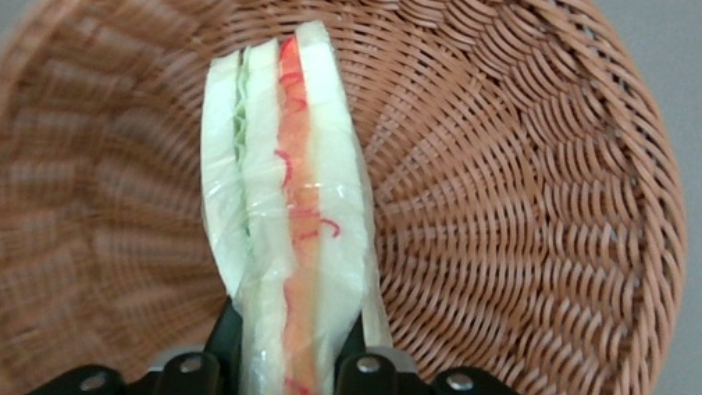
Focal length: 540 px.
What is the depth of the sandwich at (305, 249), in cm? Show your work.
Actual size ~ 4.4 cm
Endpoints: (214, 256), (372, 244)
Size in the image = sqrt((372 - 214)**2 + (256 - 244)**2) = 158 px
Distance from the camera = focal length * actual size / size in the image = 540 * 4.4 / 158 = 15.0 cm
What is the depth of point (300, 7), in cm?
24.3
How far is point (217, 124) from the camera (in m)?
0.164
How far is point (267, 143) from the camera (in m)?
0.157
